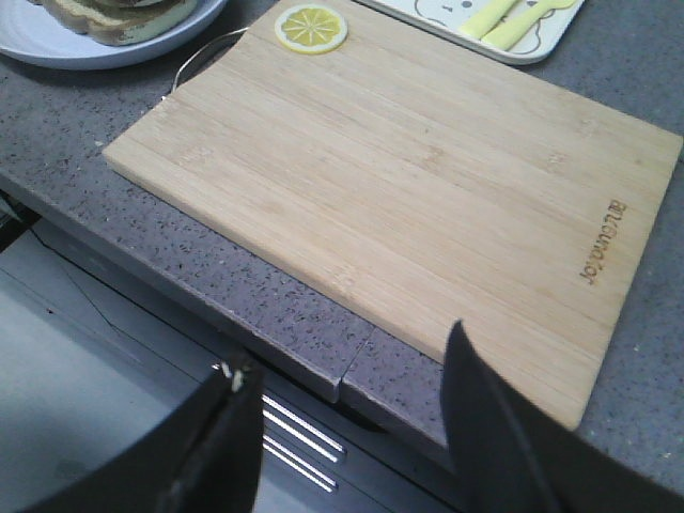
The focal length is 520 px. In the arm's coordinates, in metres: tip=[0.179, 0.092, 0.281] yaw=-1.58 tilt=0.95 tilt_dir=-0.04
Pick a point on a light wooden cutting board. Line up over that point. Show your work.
Light wooden cutting board: pixel (438, 187)
Spot straight below the gripper: (341, 502)
Gap right in the picture ≈ 0.066 m
Gap up in the picture ≈ 0.186 m
Picture right, in the arm's axes = (cos(yaw), sin(yaw)) = (cos(-1.58), sin(-1.58)) = (-0.009, -1.000)
Picture up, in the arm's axes = (-sin(yaw), cos(yaw)) = (1.000, -0.009)
Move = gap right * picture right + gap up * picture up = 0.066 * (-0.009, -1.000) + 0.186 * (1.000, -0.009) = (0.185, -0.068) m
Goal = tip + move = (0.179, 0.092) + (0.185, -0.068) = (0.364, 0.024) m
Distance to move = sqrt(0.185^2 + (-0.068)^2) = 0.197 m
Already lined up (within 0.02 m)? 0.197 >= 0.02, so no
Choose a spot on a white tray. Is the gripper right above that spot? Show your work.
White tray: pixel (438, 20)
Spot straight below the gripper: (341, 502)
Gap right in the picture ≈ 0.089 m
Gap up in the picture ≈ 0.381 m
Picture right, in the arm's axes = (cos(yaw), sin(yaw)) = (cos(-1.58), sin(-1.58)) = (-0.009, -1.000)
Picture up, in the arm's axes = (-sin(yaw), cos(yaw)) = (1.000, -0.009)
Move = gap right * picture right + gap up * picture up = 0.089 * (-0.009, -1.000) + 0.381 * (1.000, -0.009) = (0.380, -0.092) m
Goal = tip + move = (0.179, 0.092) + (0.380, -0.092) = (0.559, 0.000) m
Distance to move = sqrt(0.380^2 + (-0.092)^2) = 0.391 m
Lined up (within 0.02 m)? 0.391 >= 0.02, so no
